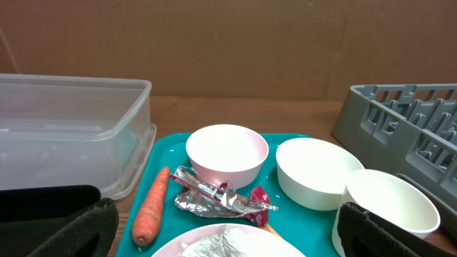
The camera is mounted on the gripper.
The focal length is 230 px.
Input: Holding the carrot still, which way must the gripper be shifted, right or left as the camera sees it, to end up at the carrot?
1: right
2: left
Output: 2
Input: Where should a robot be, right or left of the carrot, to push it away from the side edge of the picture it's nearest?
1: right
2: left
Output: 2
